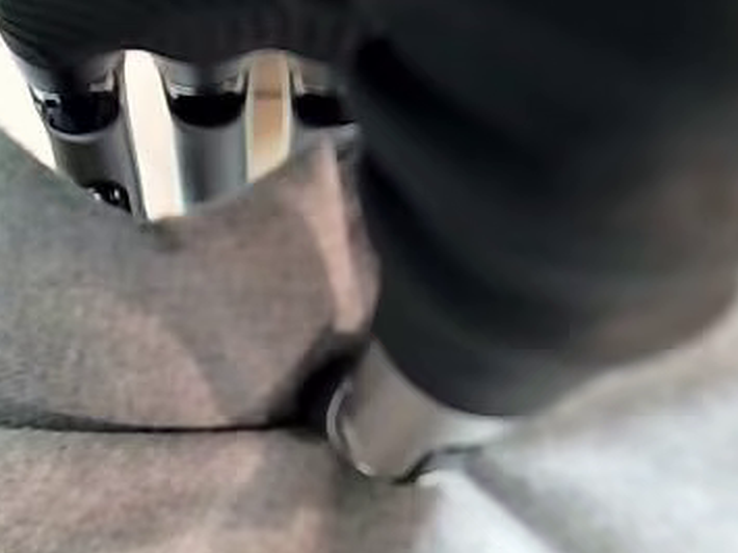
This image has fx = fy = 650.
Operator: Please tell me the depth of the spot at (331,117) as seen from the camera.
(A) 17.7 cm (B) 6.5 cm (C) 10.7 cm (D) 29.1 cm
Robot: (C)
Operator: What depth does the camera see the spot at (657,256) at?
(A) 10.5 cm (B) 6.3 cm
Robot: (B)
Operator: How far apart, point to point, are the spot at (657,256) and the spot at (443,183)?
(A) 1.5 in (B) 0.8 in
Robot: (B)
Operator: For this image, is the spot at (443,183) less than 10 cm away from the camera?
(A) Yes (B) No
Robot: (A)
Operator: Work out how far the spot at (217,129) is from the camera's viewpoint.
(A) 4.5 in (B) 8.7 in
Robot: (A)
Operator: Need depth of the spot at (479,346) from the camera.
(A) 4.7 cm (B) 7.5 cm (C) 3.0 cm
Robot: (B)
